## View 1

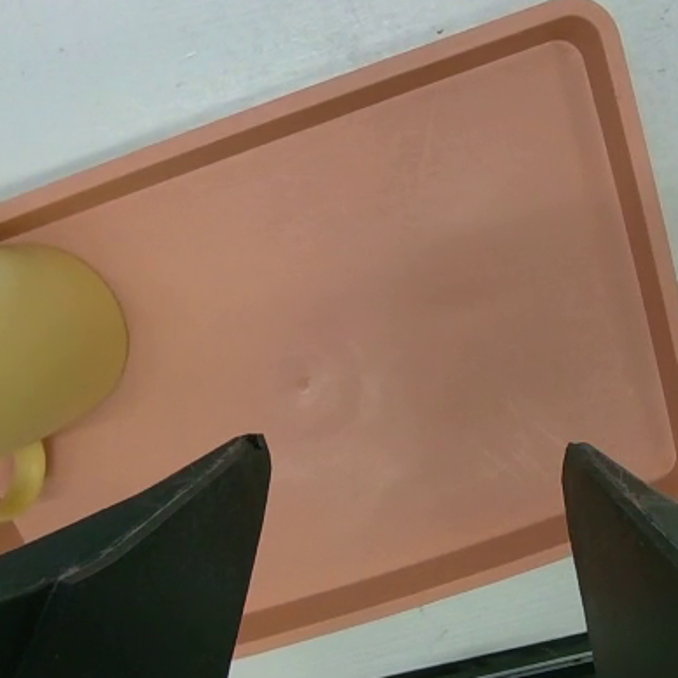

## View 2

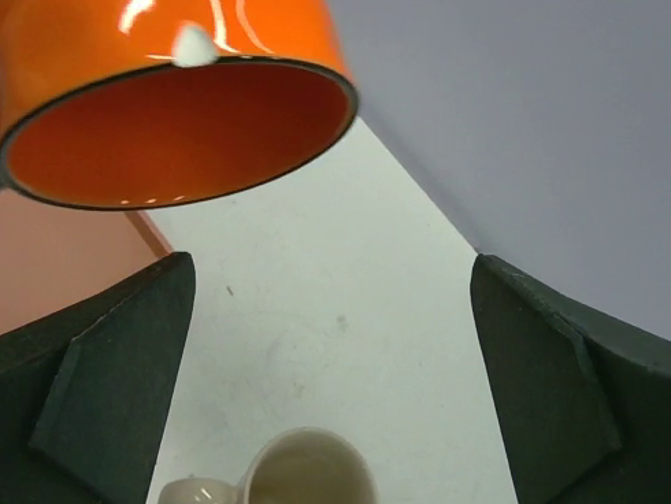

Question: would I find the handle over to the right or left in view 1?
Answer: left

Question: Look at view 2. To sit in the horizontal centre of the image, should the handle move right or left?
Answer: right

